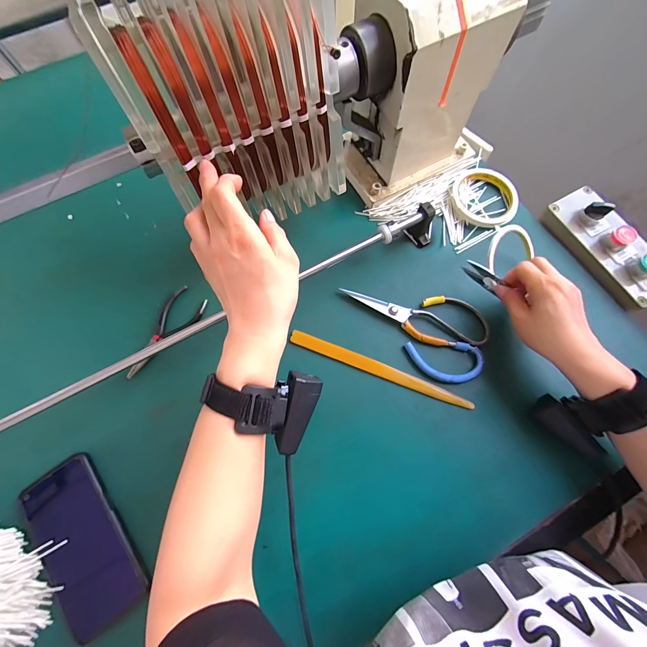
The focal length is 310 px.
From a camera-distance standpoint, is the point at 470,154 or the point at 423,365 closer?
the point at 423,365

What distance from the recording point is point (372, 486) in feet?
1.204

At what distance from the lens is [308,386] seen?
0.904 ft

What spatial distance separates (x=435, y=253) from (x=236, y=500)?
0.374 metres

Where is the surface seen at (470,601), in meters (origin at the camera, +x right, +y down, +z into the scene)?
(0.113, 0.212, 0.238)

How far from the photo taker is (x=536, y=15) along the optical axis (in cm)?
34.5

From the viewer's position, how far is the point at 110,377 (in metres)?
0.366

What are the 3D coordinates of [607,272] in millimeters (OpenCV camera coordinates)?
(371, -66, 407)

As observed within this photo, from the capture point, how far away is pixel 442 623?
224 mm

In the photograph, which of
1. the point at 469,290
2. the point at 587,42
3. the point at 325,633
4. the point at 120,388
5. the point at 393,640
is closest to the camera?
the point at 393,640

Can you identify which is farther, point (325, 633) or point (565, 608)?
point (325, 633)

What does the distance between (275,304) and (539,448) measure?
1.100ft

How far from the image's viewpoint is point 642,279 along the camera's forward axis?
398 millimetres

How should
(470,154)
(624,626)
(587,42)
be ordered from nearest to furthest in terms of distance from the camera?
(624,626) → (470,154) → (587,42)

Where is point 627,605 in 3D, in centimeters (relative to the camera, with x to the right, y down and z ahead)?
(19.5, 18.1, 20.0)

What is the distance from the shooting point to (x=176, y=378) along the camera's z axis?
40.5cm

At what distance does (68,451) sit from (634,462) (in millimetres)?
590

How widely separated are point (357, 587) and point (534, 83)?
1.532m

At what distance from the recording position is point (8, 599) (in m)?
0.303

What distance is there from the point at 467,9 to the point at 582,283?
35.7 cm

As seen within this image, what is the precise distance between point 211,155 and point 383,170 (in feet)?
0.828

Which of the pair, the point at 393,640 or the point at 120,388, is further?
the point at 120,388

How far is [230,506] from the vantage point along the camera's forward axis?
0.730 feet
